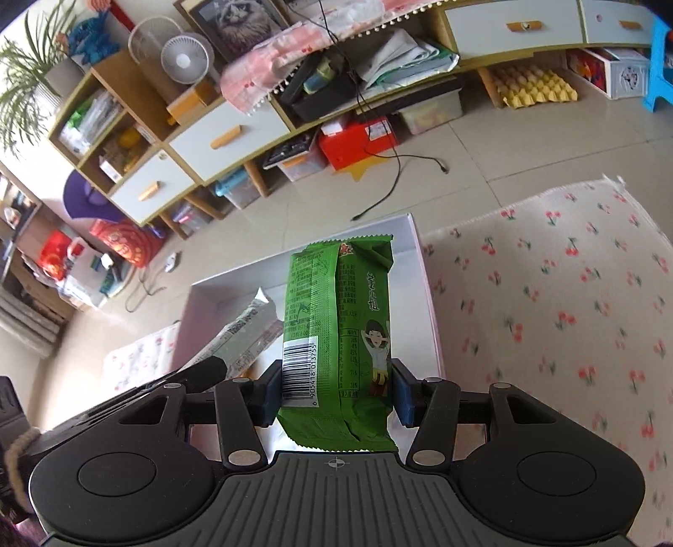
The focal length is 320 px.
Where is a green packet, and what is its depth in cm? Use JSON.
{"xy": [337, 320], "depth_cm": 11.6}
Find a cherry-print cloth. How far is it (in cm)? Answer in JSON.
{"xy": [547, 295], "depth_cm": 20.1}
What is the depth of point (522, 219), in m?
0.24
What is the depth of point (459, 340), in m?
0.22
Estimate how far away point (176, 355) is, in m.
0.28
